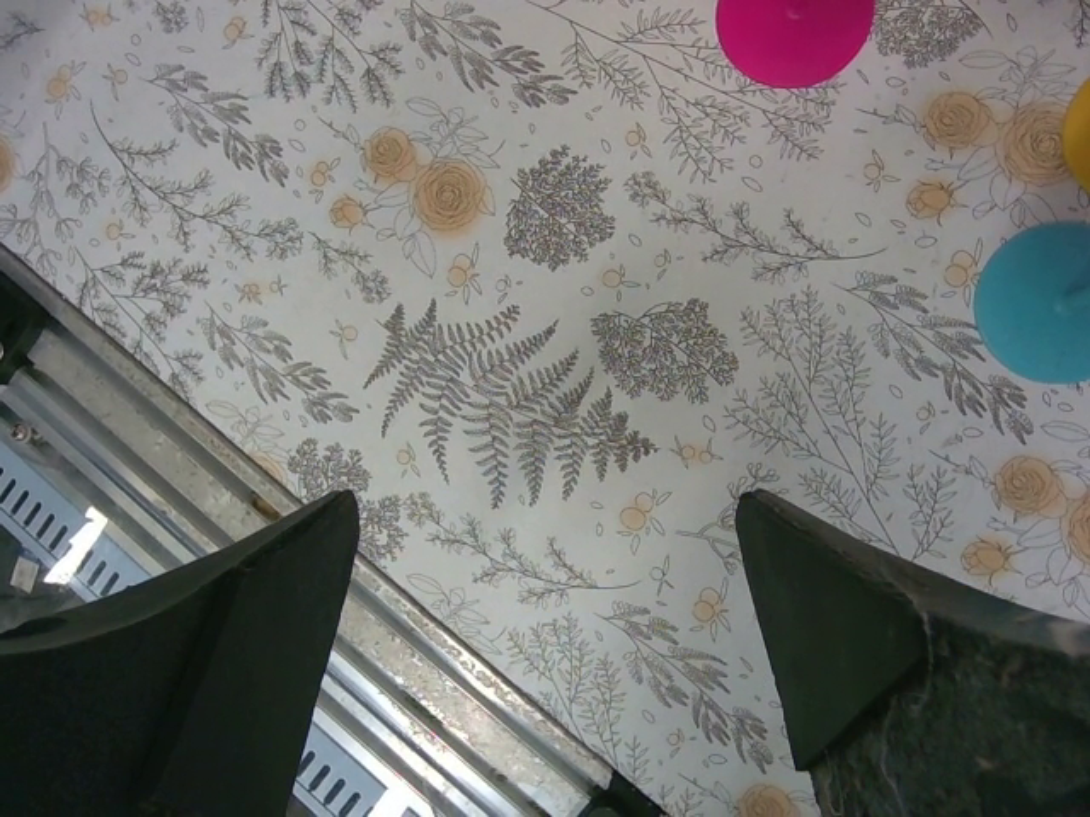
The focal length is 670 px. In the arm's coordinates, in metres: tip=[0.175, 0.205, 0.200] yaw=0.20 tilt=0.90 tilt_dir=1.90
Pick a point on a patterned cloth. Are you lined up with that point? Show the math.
Patterned cloth: pixel (504, 271)
Where the gripper would land, going straight down: (614, 458)
Error right in the image ≈ -0.057 m
Error up in the image ≈ 0.097 m
Image right, in the arm's axes = (cos(yaw), sin(yaw)) = (cos(0.20), sin(0.20)) = (0.980, 0.199)
Image up, in the arm's axes = (-sin(yaw), cos(yaw)) = (-0.199, 0.980)
Move = error right · image right + error up · image up = -0.057 · (0.980, 0.199) + 0.097 · (-0.199, 0.980) = (-0.075, 0.084) m
Target = tip + move = (0.175, 0.205) + (-0.075, 0.084) = (0.100, 0.289) m
Distance to move = √((-0.075)² + 0.084²) = 0.113 m
Lined up (within 0.02 m)? 0.113 ≥ 0.02, so no
